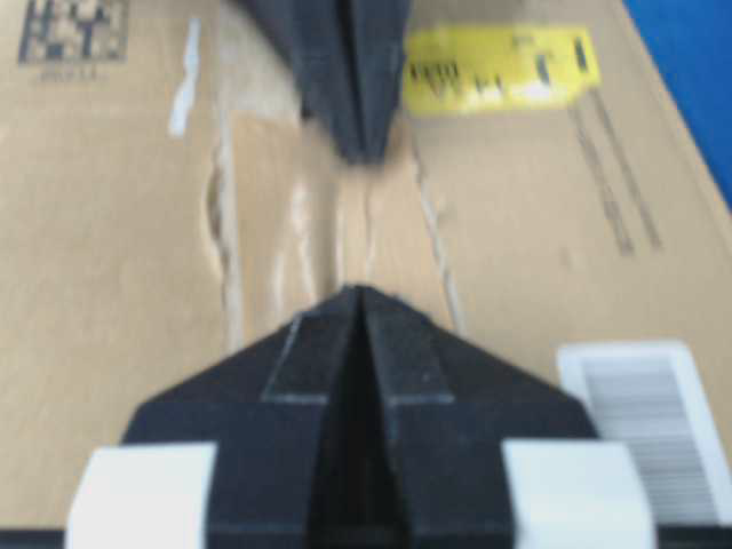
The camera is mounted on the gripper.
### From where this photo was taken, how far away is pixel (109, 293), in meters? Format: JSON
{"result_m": 0.164}

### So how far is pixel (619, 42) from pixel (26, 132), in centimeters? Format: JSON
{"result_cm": 16.1}

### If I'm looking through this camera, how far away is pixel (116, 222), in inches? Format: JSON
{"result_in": 6.8}

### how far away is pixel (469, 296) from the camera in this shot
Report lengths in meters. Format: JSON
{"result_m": 0.156}

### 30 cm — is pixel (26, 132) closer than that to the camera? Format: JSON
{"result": true}

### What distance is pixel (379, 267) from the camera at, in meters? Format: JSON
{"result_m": 0.159}

